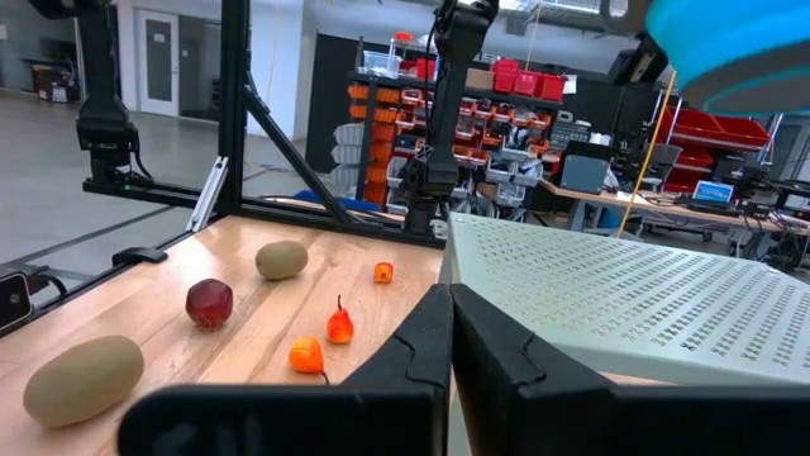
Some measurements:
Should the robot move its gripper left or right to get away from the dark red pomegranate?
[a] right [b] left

a

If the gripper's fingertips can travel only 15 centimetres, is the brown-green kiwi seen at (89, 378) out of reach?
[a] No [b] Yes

b

